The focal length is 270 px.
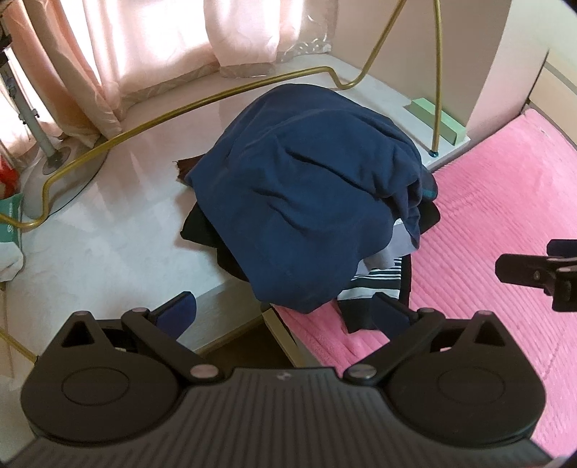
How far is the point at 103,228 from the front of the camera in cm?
55.2

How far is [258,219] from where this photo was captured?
0.383 meters

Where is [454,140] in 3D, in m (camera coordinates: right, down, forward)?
(0.558, -0.297, 0.717)

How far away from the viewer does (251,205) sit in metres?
0.386

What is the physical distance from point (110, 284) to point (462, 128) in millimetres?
1055

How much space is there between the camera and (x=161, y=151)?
69.2 centimetres

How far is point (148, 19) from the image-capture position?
1.977 ft

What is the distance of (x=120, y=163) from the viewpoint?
674mm

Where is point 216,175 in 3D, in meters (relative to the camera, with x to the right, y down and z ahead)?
(-0.110, -0.090, 0.422)

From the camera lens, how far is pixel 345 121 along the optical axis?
362 mm

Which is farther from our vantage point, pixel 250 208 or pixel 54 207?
pixel 54 207

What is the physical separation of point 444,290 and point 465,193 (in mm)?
308

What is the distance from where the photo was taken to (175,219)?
1.837 ft

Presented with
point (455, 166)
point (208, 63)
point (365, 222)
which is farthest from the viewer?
point (208, 63)

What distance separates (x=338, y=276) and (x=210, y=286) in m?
0.236

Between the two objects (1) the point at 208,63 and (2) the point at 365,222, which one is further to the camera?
(1) the point at 208,63

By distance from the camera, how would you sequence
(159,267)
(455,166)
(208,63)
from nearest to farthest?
(159,267), (455,166), (208,63)

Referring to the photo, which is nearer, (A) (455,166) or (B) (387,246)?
(B) (387,246)

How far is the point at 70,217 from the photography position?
1.882 ft

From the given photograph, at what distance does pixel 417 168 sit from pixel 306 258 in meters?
0.215

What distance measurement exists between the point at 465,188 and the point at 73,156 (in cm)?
117.8

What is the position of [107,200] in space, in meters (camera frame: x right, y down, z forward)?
(-0.466, -0.081, 0.598)

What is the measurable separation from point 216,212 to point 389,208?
0.871ft
